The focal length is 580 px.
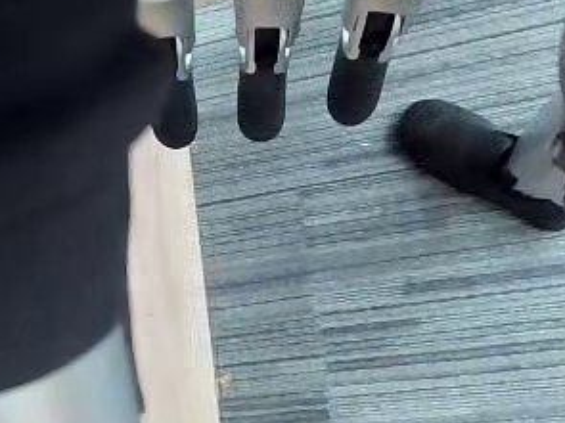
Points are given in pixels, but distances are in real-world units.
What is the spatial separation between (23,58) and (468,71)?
0.630 metres

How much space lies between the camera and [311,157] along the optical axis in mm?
634

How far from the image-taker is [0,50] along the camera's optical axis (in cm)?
4.3

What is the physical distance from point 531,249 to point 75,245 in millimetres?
600

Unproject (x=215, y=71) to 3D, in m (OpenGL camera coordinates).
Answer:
(-0.077, 0.156, -0.662)

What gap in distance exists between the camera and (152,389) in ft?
1.791

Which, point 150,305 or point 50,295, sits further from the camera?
point 150,305

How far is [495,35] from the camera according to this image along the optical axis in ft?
2.068

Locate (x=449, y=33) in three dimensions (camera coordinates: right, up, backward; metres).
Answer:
(0.164, 0.177, -0.636)

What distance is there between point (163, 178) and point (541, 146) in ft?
1.111

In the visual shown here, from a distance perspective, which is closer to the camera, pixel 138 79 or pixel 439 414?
pixel 138 79

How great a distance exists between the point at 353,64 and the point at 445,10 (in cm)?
52.2

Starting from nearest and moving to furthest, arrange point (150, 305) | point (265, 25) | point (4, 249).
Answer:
1. point (4, 249)
2. point (265, 25)
3. point (150, 305)

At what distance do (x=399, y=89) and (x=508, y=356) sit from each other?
0.942ft

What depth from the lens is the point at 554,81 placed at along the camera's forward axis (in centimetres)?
61.6

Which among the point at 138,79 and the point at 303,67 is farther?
the point at 303,67

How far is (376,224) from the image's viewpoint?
2.018 feet

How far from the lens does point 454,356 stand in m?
0.586

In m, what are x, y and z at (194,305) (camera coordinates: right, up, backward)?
(-0.092, -0.098, -0.594)

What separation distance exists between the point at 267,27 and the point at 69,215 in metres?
0.123

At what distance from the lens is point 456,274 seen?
598 mm

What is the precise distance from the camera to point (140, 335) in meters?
0.555

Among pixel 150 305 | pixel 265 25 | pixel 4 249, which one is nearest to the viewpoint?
pixel 4 249
